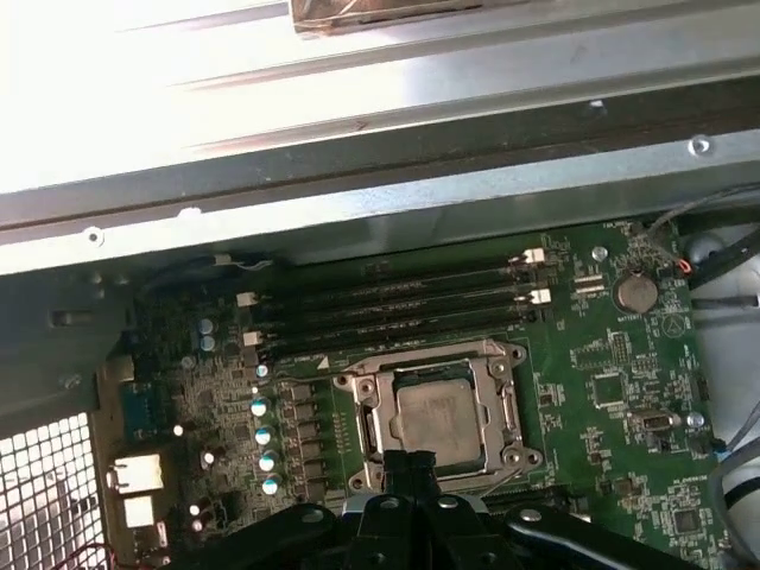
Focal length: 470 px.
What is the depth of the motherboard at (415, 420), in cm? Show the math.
Actual span ≈ 28.0 cm
Edges: (171, 446), (705, 390)
Apparent span = √((705 − 171)² + (446 − 390)²) = 537 px
Depth = focal length × actual span ÷ apparent span = 470 × 28.0 ÷ 537 = 24.5 cm
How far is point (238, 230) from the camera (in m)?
0.106
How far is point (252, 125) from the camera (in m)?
0.284
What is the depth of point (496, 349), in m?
0.248
